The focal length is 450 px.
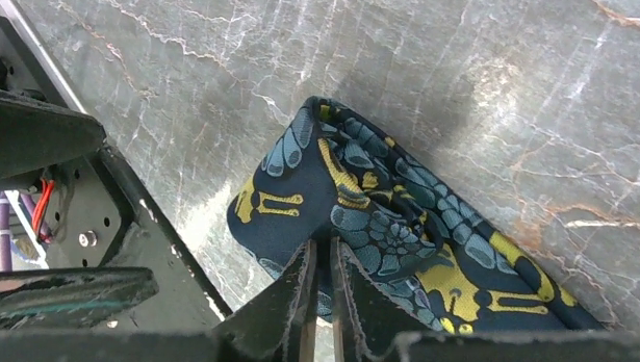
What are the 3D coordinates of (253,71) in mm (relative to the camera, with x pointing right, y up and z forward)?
(-30, 50, 211)

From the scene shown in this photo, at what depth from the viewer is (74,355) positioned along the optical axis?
0.109ft

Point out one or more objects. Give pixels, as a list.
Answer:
- navy tie [389, 226]

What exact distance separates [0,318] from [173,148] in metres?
0.15

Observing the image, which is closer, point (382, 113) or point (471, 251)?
point (471, 251)

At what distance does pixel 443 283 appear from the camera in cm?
15.2

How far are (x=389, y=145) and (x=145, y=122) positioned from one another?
15.4cm

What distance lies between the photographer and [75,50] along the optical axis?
290mm

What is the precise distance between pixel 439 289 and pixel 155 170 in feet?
0.57

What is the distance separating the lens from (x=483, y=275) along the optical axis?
0.15 m

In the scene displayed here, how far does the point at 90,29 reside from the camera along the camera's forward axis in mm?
278

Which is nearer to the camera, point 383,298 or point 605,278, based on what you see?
point 383,298

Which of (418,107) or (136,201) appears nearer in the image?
(418,107)

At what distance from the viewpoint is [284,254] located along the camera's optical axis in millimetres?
148

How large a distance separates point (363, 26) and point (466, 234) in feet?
0.29

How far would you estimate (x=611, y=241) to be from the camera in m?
0.14

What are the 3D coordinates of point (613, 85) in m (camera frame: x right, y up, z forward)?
(0.088, 0.029, 0.134)

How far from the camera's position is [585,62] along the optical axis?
138mm
